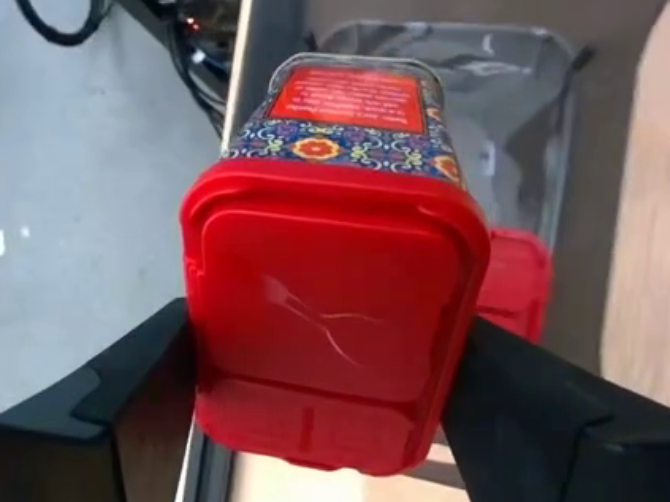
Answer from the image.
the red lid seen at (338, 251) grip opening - 4.5 cm
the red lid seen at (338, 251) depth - 7.5 cm
